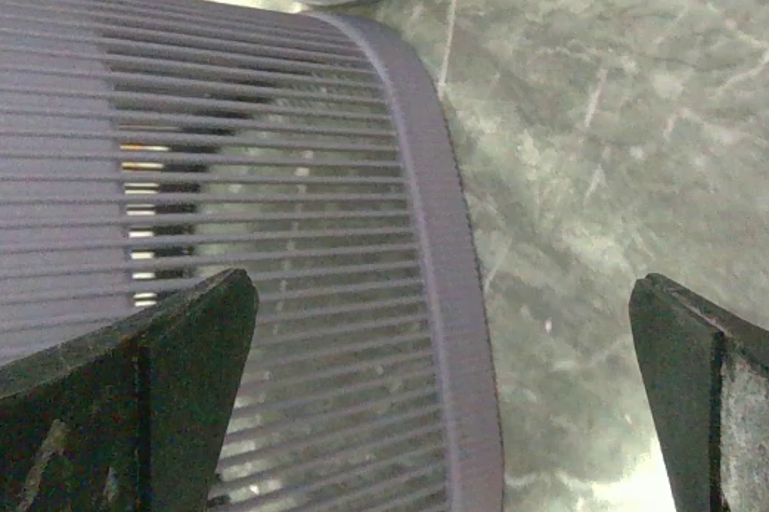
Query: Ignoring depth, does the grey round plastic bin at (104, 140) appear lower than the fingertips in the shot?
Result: No
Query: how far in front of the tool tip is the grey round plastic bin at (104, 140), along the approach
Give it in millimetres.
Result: 34 millimetres
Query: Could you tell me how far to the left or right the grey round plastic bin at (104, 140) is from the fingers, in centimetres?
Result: Left by 8.5 centimetres
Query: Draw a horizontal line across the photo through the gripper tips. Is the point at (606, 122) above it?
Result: Yes
